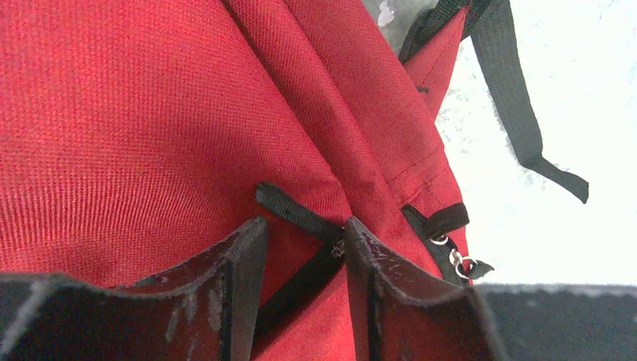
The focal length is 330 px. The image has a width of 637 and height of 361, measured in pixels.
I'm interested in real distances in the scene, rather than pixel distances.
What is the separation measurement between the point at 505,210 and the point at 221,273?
299 millimetres

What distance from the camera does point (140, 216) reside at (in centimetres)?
11.5

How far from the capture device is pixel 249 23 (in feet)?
0.39

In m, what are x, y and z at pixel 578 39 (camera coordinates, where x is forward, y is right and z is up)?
(0.251, 0.204, 0.112)

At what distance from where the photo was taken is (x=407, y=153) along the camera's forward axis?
17.0 centimetres

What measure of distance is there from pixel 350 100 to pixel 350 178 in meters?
0.04

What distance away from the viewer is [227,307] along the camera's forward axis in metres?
0.10

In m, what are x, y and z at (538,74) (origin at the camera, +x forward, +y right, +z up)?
(0.250, 0.172, 0.084)

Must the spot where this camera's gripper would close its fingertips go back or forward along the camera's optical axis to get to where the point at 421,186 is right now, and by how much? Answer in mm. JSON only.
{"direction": "forward", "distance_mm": 31}

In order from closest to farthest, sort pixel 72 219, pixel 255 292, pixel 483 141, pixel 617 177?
pixel 72 219
pixel 255 292
pixel 483 141
pixel 617 177

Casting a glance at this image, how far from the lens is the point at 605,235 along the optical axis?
426 millimetres

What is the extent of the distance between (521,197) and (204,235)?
299 mm

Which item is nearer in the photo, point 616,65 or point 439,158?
point 439,158

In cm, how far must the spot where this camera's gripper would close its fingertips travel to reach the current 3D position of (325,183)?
2.0

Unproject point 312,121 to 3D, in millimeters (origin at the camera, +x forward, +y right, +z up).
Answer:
(144, -2, 27)

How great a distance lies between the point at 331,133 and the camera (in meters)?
0.15

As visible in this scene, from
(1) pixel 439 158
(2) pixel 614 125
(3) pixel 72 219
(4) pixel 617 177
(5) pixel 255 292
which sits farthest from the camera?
(4) pixel 617 177

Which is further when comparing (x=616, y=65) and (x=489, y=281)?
(x=489, y=281)

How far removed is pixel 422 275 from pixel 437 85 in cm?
14.9

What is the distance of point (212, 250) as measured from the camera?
0.334 ft

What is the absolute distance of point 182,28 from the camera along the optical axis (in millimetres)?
104

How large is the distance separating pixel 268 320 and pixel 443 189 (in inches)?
4.64

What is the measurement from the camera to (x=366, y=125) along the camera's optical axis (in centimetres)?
15.8

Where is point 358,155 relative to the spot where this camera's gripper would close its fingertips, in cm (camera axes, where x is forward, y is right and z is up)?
(0.4, 2.5, 3.0)

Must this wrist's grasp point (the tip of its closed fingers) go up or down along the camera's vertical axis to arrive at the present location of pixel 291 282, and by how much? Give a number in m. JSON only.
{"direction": "down", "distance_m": 0.031}

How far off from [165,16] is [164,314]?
8.9 cm

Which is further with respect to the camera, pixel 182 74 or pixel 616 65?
pixel 616 65
